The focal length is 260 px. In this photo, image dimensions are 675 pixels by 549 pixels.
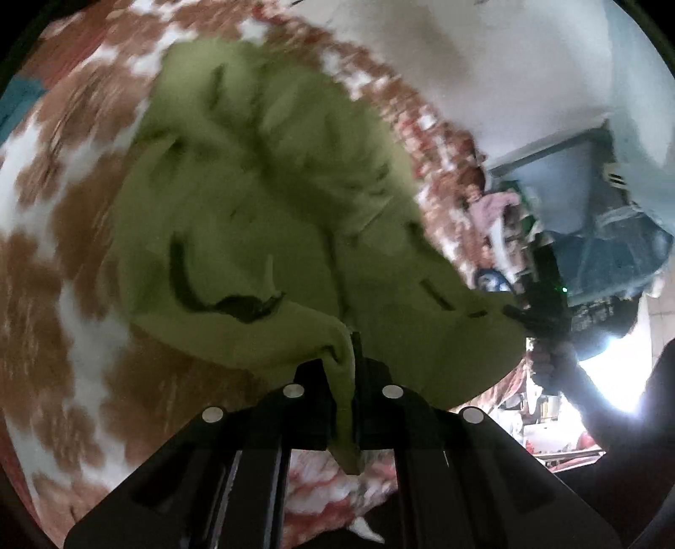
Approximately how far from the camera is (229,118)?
0.285 meters

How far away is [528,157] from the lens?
1.102 meters

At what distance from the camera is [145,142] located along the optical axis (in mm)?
207

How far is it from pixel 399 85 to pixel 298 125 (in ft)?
2.144

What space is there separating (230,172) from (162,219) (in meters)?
0.117

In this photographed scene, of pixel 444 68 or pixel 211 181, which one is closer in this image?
pixel 211 181

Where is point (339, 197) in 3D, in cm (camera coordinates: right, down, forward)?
(-0.5, -12.0, 36.3)

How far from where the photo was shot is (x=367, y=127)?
0.457 metres

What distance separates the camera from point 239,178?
11.94 inches

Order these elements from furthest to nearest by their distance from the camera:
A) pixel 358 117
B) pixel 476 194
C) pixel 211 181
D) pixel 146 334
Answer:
pixel 476 194 → pixel 358 117 → pixel 211 181 → pixel 146 334

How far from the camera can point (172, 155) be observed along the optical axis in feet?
0.773

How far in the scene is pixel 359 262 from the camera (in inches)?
14.82

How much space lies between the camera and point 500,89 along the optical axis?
2.383ft

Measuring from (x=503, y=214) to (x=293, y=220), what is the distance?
4.291 feet

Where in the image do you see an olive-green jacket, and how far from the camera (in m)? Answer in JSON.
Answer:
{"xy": [270, 219], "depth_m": 0.323}

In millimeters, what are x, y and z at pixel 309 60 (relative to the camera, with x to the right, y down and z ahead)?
(-88, -590, 507)

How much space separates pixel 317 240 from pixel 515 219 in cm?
131.0

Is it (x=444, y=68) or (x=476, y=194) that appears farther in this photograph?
(x=476, y=194)

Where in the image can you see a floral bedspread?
(76,295)
